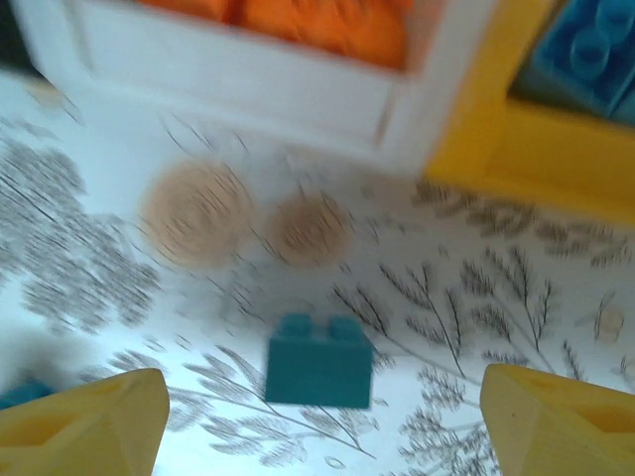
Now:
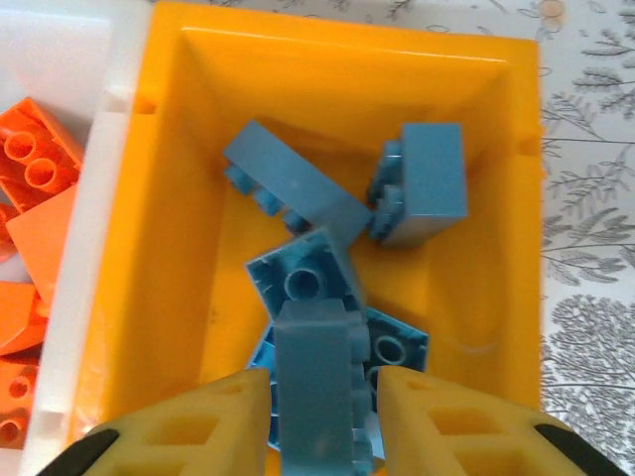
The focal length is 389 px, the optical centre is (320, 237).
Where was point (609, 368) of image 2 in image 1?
out of view
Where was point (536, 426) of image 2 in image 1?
on the gripper
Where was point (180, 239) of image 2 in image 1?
out of view
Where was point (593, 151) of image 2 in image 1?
out of view
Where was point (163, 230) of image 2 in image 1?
out of view
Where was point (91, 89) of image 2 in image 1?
out of view
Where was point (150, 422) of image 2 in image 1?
on the gripper
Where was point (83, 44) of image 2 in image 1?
out of view
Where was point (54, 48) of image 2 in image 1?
out of view
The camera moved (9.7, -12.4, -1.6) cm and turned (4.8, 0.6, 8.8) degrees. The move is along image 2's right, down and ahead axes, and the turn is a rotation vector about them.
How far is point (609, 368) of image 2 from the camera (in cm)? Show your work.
In image 1: out of view, so can't triangulate
Estimated depth ≈ 17.6 cm
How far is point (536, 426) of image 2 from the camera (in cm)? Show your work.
In image 1: it moves with the camera, so can't triangulate
Estimated depth ≈ 6.2 cm
